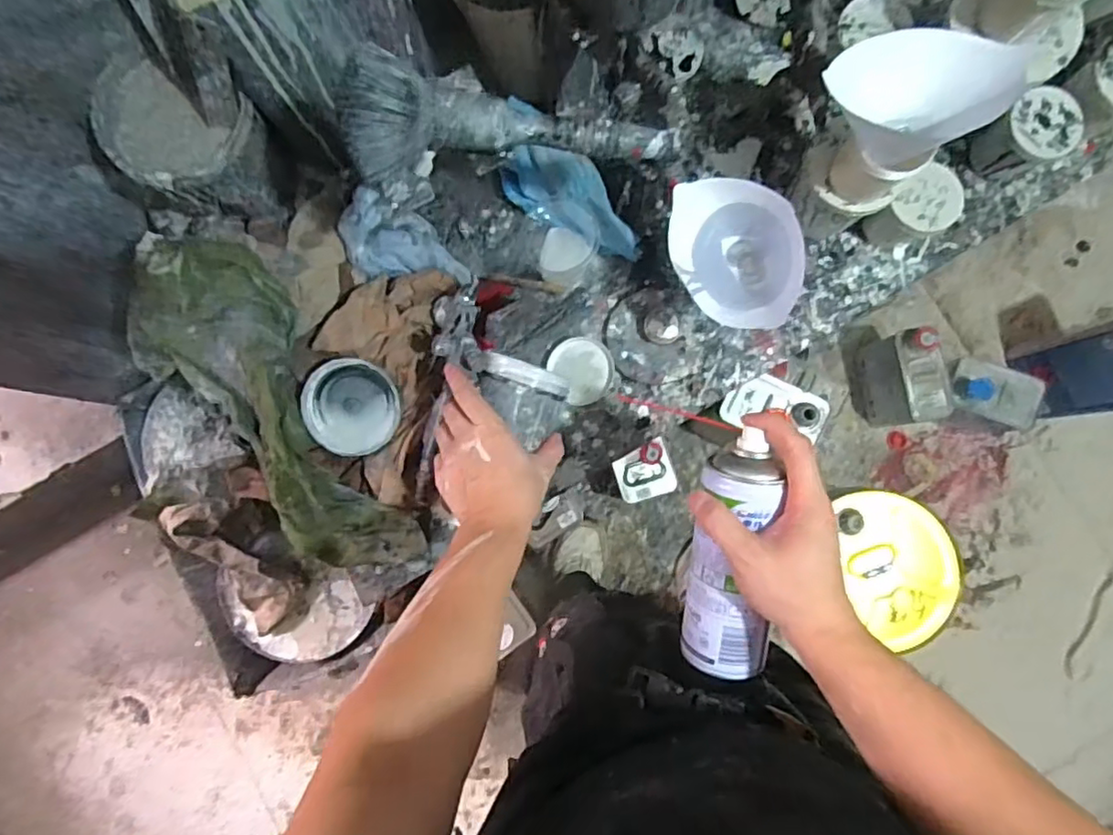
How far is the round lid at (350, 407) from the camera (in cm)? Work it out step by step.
Opposite edges: (299, 407), (401, 407)
Real span across the line of sight: about 10.7 cm
Span in the image = 401 - 299 = 102 px
Focal length: about 630 px
Depth = focal length * real span / span in the image = 630 * 10.7 / 102 = 66.1 cm
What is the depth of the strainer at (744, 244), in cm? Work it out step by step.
Opposite edges: (736, 178), (736, 328)
Real span across the line of sight: about 14.1 cm
Span in the image = 328 - 178 = 150 px
Depth = focal length * real span / span in the image = 630 * 14.1 / 150 = 59.2 cm
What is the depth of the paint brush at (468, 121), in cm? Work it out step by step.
Opposite edges: (350, 58), (674, 153)
Real span across the line of sight: about 24.3 cm
Span in the image = sqrt((674 - 350)^2 + (153 - 58)^2) = 338 px
Depth = focal length * real span / span in the image = 630 * 24.3 / 338 = 45.3 cm
